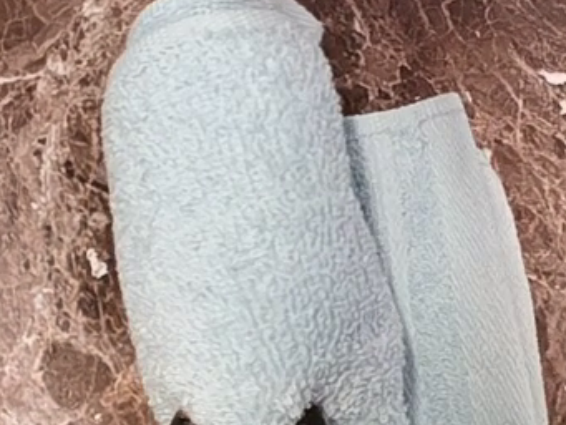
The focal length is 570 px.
Distance of the surface at (x=528, y=112) from the lens (millimetres)? Roughly is fine. 188
Does the surface at (x=239, y=12) sit beyond the 49 millimeters mark from the camera? (Y/N) Y
In this picture, how far from the camera is the surface at (x=526, y=5) (millimetres)? Roughly is fine. 212
Looking at this photo, is the surface at (x=453, y=19) farther from the camera than the surface at (x=415, y=321)? (Y/N) Y
How far into the scene is the surface at (x=90, y=395), counting from the camera (millimetres)? Roughly is fine. 126
